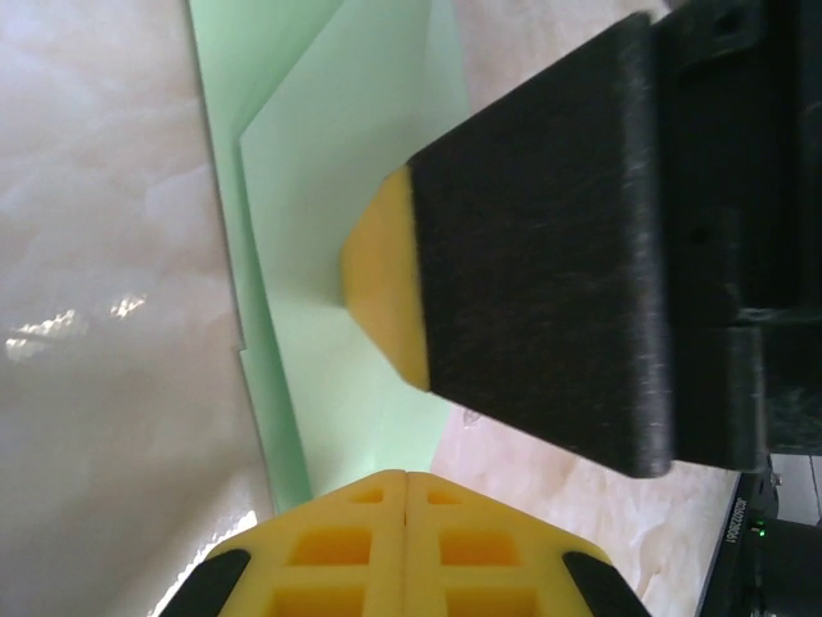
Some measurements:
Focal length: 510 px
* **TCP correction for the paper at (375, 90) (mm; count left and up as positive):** (9, 66)
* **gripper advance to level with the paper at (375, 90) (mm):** 82
